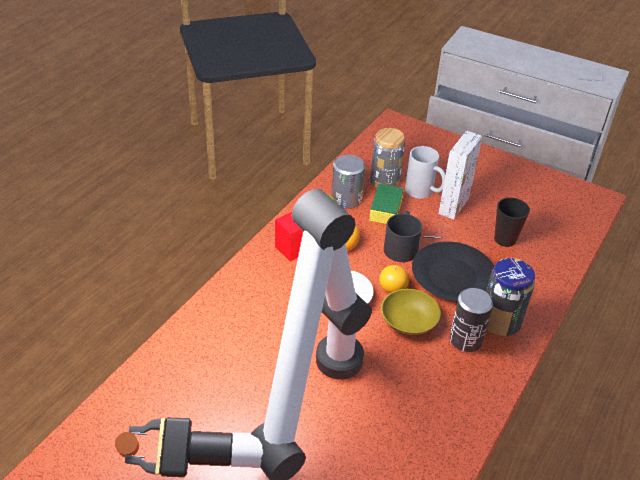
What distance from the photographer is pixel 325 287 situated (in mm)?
1262

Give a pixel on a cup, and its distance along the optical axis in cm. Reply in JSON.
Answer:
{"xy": [510, 220], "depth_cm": 174.9}

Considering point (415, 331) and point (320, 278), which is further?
point (415, 331)

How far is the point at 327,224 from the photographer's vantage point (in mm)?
1209

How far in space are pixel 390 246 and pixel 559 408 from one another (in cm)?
96.8

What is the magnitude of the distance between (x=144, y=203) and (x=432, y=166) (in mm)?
1445

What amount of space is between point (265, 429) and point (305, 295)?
23.2 centimetres

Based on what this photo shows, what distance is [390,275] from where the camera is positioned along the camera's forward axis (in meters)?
1.657

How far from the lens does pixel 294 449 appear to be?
1275 mm

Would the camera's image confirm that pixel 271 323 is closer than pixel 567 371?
Yes

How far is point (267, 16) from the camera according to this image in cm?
313.5

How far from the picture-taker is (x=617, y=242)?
9.605 ft

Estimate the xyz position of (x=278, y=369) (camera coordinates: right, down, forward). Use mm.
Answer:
(-66, 206, 1273)

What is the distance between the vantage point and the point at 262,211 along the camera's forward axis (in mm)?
2978

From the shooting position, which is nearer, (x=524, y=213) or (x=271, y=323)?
(x=271, y=323)

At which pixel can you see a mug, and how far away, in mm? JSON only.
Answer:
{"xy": [402, 244], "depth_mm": 1727}

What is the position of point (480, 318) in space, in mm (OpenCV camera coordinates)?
(303, 148, 1510)

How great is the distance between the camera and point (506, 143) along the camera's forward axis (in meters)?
2.644

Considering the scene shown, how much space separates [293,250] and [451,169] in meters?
0.400
